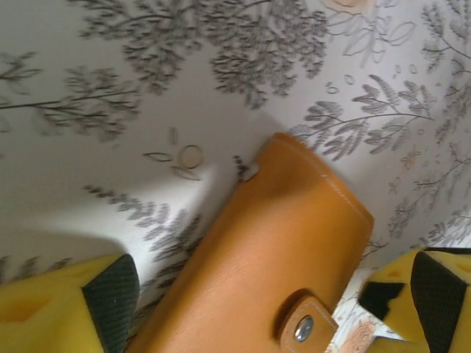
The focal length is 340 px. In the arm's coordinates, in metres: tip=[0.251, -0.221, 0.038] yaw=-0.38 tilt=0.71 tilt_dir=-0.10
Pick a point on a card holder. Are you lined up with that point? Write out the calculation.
Card holder: pixel (273, 248)
Spot straight below the gripper: (245, 248)
Error right in the image ≈ 0.010 m
Error up in the image ≈ -0.004 m
Image right, in the arm's axes = (cos(yaw), sin(yaw)) = (cos(-0.38), sin(-0.38)) = (0.929, -0.371)
Image up, in the arm's axes = (-sin(yaw), cos(yaw)) = (0.371, 0.929)
Move = error right × image right + error up × image up = 0.010 × (0.929, -0.371) + (-0.004) × (0.371, 0.929) = (0.008, -0.007) m
New position = tip + move = (0.251, -0.221) + (0.008, -0.007) = (0.259, -0.228) m
Length of the move = √(0.008² + (-0.007)²) = 0.011 m
Lined up (within 0.02 m)? 0.011 < 0.02, so yes
